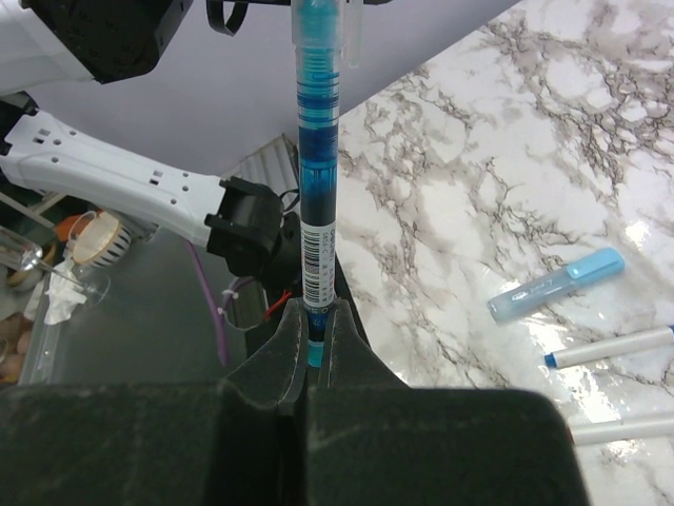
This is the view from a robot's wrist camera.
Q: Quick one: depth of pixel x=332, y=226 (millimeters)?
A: 111 mm.
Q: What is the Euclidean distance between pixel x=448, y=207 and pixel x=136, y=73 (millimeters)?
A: 344 mm.
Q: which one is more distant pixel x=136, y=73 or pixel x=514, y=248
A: Pixel x=514, y=248.
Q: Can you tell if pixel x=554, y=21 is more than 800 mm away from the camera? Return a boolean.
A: False
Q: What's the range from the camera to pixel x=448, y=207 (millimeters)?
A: 480 mm.
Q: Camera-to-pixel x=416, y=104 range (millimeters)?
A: 599 mm.
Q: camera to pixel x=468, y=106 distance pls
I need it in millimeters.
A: 548 mm.
